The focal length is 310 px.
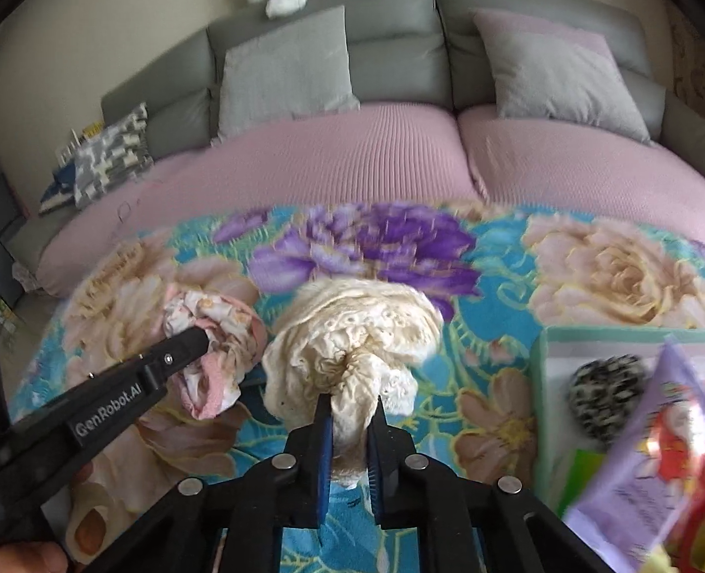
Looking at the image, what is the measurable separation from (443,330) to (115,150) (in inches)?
49.83

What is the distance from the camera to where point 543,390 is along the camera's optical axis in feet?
0.405

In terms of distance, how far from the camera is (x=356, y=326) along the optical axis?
12.2cm

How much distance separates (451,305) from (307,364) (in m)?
0.123

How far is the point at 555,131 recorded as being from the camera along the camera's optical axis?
423 millimetres

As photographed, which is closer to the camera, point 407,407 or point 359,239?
point 407,407

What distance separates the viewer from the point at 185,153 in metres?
0.916

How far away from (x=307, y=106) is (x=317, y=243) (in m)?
0.538

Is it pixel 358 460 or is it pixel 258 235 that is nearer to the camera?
pixel 358 460

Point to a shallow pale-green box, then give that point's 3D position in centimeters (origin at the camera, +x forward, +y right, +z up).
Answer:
(542, 394), at (12.2, 9.5, -5.0)

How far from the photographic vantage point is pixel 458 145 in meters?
0.499

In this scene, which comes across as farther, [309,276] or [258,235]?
[258,235]

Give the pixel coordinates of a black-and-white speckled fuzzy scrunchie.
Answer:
[606,399]

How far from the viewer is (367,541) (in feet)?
0.367

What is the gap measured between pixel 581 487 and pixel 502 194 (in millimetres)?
350

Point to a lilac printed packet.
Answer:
(656, 449)

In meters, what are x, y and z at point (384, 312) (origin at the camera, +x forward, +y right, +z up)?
(0.127, 0.014, -0.011)

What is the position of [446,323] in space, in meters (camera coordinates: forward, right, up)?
(0.195, 0.062, -0.024)

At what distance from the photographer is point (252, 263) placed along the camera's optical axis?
282mm

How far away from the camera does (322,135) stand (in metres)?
0.515
